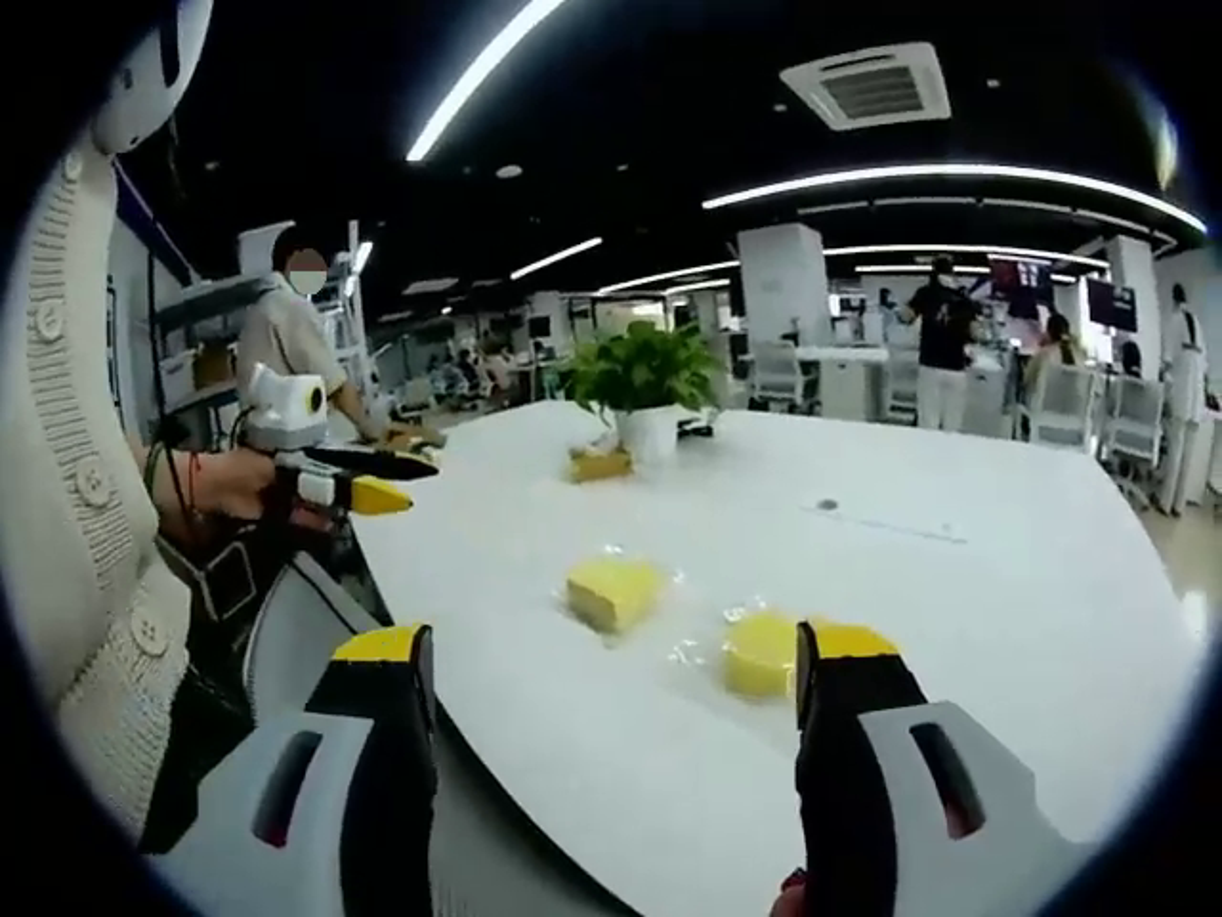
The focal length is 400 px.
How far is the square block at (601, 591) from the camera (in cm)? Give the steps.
Physical span ≈ 10.4 cm
Endpoints: (565, 584), (655, 603)
Span in pixels = √((655 - 565)² + (603 - 584)²) = 92 px
Depth = focal length × physical span / span in pixels = 400 × 10.4 / 92 = 45.2 cm
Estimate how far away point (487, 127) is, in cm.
217.0
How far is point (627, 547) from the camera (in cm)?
57.9
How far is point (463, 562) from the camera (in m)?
0.58
